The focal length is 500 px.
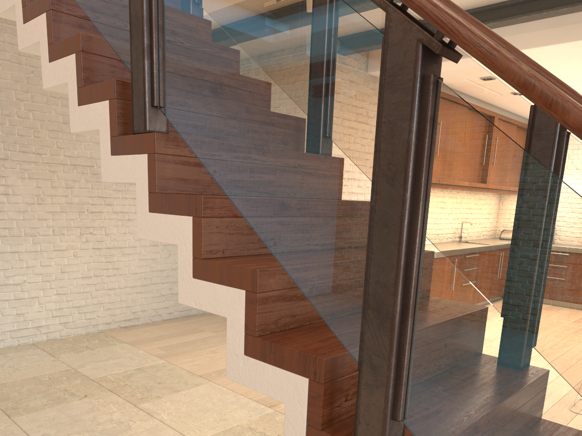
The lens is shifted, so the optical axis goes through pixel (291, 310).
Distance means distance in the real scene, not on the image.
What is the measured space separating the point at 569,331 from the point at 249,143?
93 cm

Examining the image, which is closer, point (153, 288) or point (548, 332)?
point (548, 332)

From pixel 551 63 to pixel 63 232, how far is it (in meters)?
4.92

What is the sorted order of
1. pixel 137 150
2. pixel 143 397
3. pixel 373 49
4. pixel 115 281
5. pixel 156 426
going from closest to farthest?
1. pixel 373 49
2. pixel 137 150
3. pixel 156 426
4. pixel 143 397
5. pixel 115 281

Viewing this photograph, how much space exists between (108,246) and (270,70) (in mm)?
4353

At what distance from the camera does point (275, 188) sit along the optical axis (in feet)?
4.33

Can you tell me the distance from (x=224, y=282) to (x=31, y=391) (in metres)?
2.92

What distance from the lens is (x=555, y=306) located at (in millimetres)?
884

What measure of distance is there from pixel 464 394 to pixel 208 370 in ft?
11.3

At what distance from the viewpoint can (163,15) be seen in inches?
61.2

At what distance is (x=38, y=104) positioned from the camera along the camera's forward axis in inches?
176

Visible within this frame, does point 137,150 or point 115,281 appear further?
point 115,281

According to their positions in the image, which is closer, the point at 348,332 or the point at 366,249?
the point at 366,249

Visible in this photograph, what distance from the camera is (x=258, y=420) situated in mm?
3377

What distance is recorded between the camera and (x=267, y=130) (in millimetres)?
1312

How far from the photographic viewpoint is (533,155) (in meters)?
1.66

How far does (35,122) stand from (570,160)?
4.49 metres

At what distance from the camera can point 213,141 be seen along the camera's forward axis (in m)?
1.47

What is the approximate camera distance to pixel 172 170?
166 centimetres

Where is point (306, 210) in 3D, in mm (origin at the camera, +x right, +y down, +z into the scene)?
(38, -254, 1257)

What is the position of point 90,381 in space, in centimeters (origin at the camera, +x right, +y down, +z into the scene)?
(-160, 56, 394)

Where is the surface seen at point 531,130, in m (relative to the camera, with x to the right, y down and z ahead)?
(0.80, -0.60, 1.65)

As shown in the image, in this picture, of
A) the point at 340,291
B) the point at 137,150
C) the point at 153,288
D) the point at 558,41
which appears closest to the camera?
the point at 340,291
